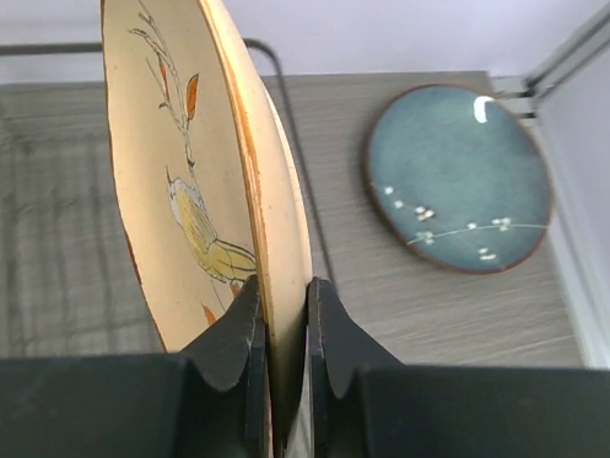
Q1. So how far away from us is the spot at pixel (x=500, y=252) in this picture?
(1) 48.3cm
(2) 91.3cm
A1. (1)

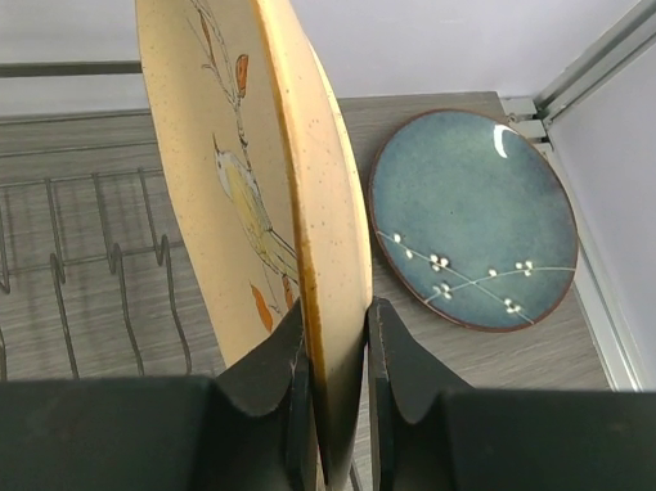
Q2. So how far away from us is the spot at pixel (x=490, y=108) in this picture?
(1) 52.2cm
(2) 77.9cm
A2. (1)

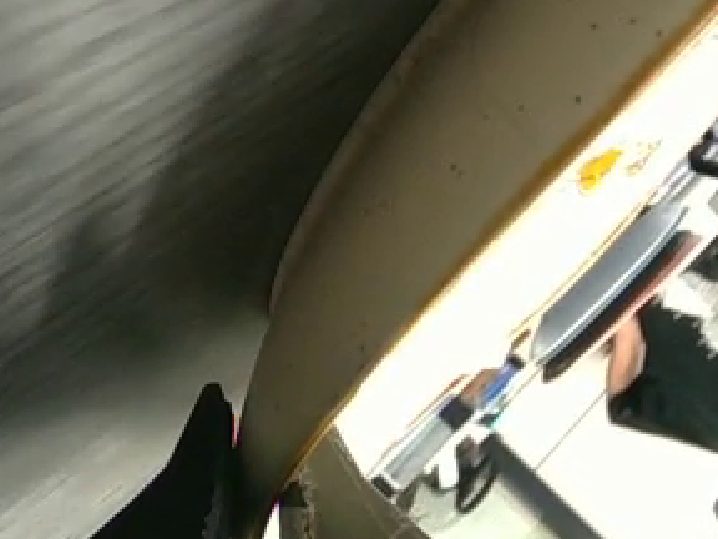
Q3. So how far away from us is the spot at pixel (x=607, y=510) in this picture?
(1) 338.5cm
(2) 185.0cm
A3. (1)

